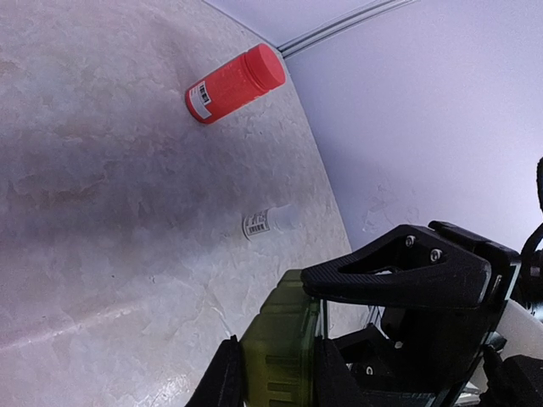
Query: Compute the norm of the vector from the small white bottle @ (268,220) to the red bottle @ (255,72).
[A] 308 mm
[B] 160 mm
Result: B
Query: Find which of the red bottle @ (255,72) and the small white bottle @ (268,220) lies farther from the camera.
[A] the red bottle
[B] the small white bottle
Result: B
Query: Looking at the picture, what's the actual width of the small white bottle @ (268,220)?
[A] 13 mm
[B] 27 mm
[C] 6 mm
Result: B
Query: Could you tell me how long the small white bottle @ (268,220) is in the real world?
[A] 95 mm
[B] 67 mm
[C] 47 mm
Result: B
